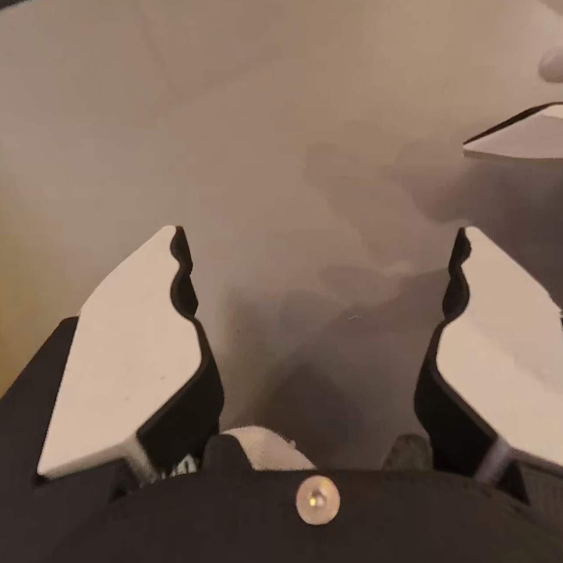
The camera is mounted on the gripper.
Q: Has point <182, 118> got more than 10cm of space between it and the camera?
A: Yes
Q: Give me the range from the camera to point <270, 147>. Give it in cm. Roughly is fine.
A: It's about 19cm away.
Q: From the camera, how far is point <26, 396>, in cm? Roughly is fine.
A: Roughly 7cm from the viewpoint.
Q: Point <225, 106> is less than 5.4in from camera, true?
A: No
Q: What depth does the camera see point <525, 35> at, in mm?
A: Estimated at 208mm.
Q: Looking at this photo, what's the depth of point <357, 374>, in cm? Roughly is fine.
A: It's 15cm away.
